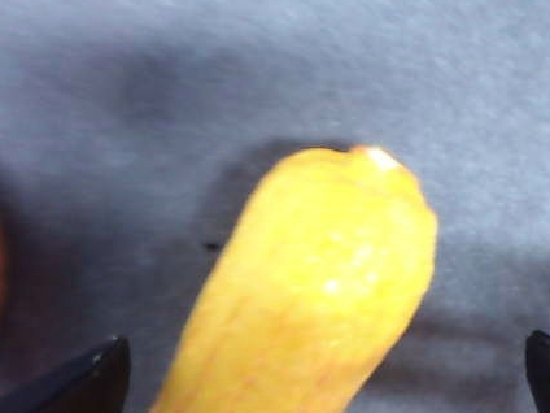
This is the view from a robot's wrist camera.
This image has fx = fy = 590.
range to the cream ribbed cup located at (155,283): can't see any cream ribbed cup
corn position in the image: (283,352)
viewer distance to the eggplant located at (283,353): not in the image
